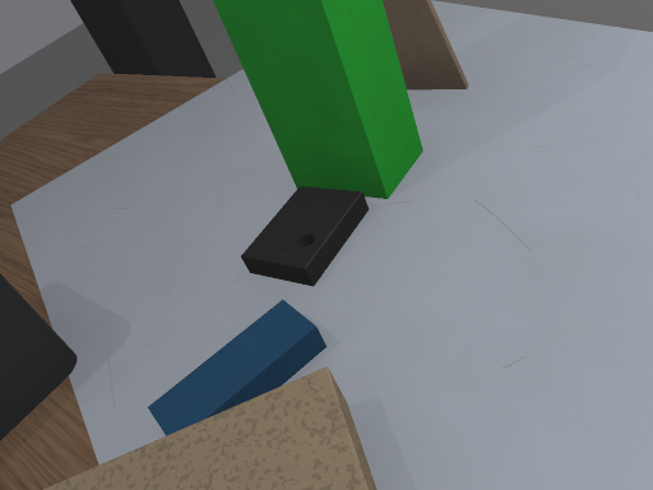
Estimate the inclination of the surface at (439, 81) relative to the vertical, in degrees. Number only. 19
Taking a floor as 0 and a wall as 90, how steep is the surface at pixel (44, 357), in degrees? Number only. 90
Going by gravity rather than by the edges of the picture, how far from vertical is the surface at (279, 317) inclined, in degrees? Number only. 90
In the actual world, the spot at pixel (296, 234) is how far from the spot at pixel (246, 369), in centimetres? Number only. 9.2
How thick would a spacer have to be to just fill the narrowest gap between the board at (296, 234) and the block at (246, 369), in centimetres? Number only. 2.3
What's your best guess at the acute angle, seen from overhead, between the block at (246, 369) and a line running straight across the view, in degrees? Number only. 38
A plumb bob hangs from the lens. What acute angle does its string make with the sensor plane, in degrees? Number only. 37
